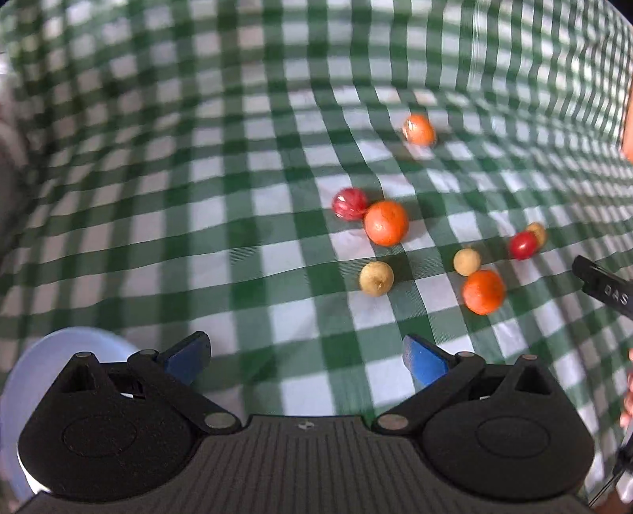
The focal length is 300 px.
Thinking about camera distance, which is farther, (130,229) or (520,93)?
(520,93)

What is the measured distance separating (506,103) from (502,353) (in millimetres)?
443

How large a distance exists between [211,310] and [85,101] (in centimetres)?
38.1

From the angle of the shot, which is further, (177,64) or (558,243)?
(177,64)

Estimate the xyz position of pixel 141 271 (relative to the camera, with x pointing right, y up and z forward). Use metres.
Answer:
(-0.142, -0.006, 0.223)

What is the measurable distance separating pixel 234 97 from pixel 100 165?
0.20 meters

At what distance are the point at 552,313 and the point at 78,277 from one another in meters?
0.45

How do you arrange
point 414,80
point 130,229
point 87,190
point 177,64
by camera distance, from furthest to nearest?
point 414,80 → point 177,64 → point 87,190 → point 130,229

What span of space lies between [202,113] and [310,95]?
0.14 meters

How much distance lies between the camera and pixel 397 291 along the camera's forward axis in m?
0.22

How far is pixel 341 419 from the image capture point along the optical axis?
6.2cm

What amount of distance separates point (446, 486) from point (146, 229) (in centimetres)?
27.9

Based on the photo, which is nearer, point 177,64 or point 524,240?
point 524,240

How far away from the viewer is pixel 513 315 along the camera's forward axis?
21.5cm

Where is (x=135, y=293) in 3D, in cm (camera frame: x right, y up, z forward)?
(-14.3, -2.4, 21.3)

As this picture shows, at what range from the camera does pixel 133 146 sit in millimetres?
300

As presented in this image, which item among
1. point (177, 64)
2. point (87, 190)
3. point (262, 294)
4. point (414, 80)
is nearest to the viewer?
point (262, 294)

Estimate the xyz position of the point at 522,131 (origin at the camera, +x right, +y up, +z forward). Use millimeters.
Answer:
(351, 217, 350)

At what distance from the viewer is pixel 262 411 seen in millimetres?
175

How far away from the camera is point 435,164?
11.60 inches

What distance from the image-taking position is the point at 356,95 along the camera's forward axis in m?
0.35

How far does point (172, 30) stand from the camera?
26.3 cm

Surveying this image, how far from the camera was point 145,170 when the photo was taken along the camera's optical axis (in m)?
0.28
